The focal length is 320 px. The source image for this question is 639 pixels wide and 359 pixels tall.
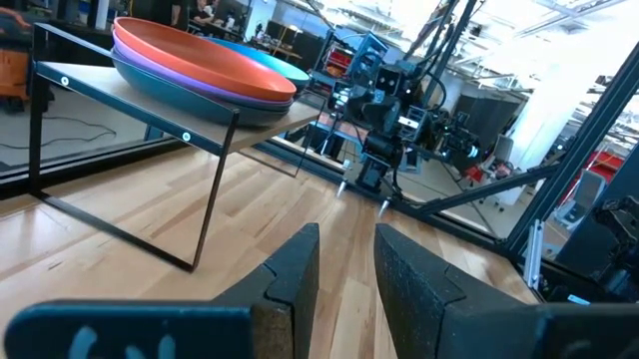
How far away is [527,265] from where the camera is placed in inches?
25.54

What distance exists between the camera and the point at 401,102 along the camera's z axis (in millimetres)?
581

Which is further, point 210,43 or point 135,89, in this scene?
point 210,43

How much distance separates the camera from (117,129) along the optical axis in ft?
8.868

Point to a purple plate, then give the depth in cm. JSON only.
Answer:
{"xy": [197, 84], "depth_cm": 32.8}

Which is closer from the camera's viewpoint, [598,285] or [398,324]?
[398,324]

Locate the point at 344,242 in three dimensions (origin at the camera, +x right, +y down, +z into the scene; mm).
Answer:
(37, 98, 521)

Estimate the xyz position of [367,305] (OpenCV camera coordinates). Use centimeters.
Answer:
(5.7, 15.2, 39.6)

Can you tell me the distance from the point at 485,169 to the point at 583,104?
130.3cm

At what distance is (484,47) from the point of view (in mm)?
4100

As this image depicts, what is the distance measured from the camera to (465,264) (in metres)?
0.616

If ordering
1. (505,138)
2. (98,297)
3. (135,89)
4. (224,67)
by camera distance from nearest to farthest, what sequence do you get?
(98,297) → (135,89) → (224,67) → (505,138)

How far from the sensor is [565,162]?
0.650 m

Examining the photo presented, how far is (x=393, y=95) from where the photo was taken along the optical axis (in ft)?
1.930

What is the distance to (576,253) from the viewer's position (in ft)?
6.140

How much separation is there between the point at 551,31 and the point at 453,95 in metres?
1.286

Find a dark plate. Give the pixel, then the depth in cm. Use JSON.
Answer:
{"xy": [160, 84], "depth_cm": 31.9}

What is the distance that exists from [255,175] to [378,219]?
267 millimetres

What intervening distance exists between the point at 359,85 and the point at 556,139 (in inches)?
169.81
